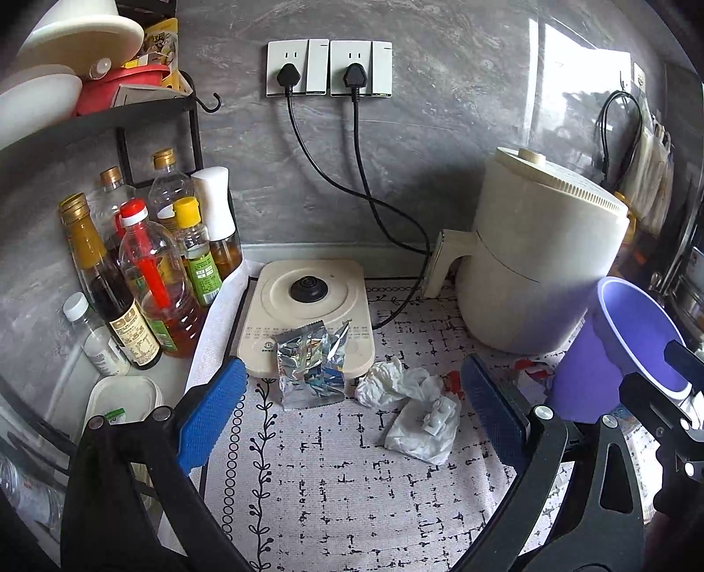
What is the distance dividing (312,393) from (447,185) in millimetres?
371

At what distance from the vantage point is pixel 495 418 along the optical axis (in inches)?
2.93

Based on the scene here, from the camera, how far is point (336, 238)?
462 mm

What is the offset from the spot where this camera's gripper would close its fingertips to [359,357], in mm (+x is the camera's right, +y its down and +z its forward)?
(10, 53, 180)

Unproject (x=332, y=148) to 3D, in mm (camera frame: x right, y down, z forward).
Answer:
(-27, -197, 367)

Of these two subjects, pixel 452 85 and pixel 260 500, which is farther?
pixel 452 85

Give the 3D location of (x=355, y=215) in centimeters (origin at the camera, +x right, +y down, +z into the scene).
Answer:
(0.7, -10.9, 43.8)

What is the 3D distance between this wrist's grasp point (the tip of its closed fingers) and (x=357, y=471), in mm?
182

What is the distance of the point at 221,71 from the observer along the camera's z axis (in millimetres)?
271

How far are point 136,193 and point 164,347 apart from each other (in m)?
0.243

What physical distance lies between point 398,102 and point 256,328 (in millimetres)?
376

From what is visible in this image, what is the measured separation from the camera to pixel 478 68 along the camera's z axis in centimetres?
28.5

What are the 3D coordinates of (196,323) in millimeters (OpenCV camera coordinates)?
(-208, 55, 320)

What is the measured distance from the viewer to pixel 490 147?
14.50 inches

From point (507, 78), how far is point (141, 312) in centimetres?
63.9

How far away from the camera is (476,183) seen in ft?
1.337

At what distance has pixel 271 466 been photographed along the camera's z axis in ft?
0.729

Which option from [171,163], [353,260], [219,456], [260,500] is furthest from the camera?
[353,260]

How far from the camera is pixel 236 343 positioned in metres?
0.348

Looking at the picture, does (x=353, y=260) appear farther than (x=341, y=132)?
Yes

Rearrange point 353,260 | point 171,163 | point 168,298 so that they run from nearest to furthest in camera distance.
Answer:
point 168,298 → point 171,163 → point 353,260

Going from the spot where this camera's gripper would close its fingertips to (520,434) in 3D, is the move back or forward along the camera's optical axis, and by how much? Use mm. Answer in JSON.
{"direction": "back", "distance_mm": 71}

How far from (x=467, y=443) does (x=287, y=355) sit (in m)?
0.230

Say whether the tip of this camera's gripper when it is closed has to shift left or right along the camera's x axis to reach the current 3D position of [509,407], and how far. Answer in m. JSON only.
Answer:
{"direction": "right", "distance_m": 0.051}

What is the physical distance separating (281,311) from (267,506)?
0.833 feet

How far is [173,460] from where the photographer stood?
4.8 cm

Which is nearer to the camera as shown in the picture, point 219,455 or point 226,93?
point 219,455
